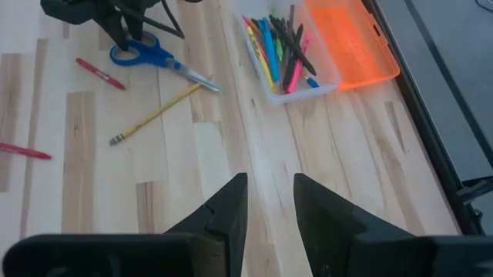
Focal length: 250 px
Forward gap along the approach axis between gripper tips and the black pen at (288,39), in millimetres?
Something like 386 millimetres.
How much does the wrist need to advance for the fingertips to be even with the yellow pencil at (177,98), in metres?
About 0.30 metres.
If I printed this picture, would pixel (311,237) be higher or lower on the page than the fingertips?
In the picture, pixel (311,237) appears lower than the fingertips.
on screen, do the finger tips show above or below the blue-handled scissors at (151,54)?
In the photo, the finger tips are below the blue-handled scissors at (151,54).
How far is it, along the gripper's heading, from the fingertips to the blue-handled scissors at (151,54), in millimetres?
It's 337 millimetres.
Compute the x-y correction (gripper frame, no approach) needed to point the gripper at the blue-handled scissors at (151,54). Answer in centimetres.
It's 17 centimetres left and 5 centimetres up.
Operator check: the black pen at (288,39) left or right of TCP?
right
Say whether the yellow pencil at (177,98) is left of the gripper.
Yep.
